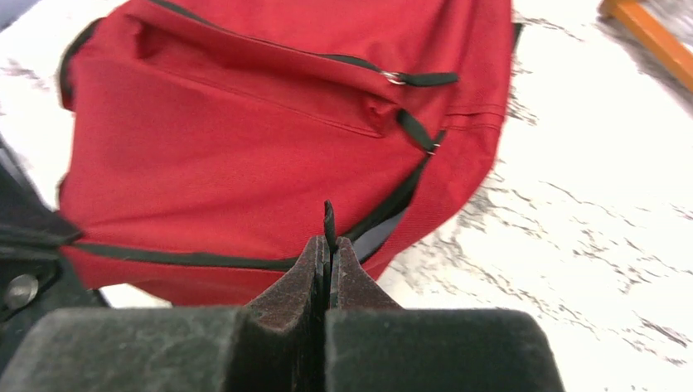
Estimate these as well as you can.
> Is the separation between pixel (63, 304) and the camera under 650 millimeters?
yes
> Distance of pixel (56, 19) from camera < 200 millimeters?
no
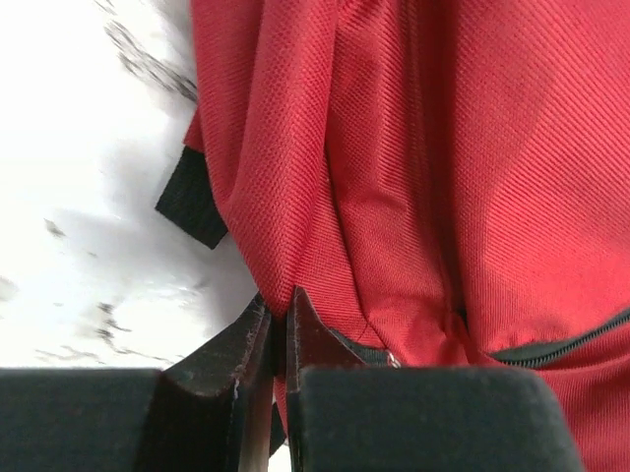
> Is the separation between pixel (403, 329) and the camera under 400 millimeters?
yes
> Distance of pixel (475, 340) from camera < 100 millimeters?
no
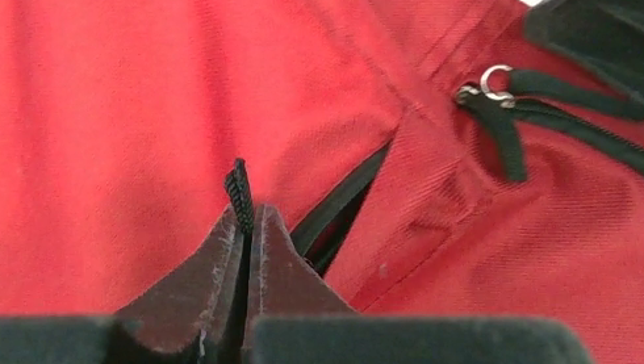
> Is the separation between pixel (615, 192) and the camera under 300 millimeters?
yes
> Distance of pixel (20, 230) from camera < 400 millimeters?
yes
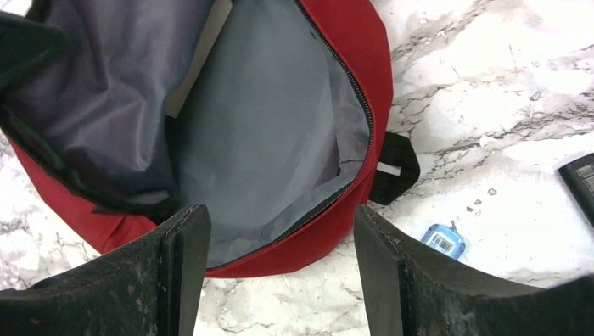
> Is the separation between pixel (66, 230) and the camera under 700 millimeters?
yes
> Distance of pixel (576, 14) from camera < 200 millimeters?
no
